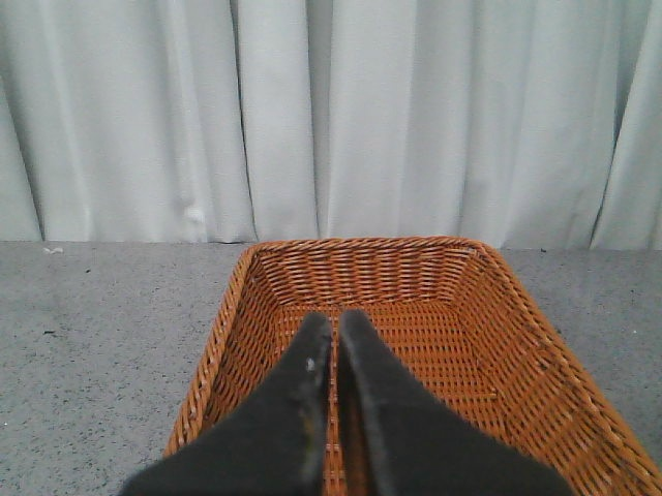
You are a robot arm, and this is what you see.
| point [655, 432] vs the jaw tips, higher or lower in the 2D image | lower |
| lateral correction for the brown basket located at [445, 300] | right |
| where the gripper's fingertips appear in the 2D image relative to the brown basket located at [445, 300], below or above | below |
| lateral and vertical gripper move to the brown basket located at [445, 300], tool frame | right: 12 centimeters, down: 17 centimeters |
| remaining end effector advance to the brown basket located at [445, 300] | 35 centimeters |
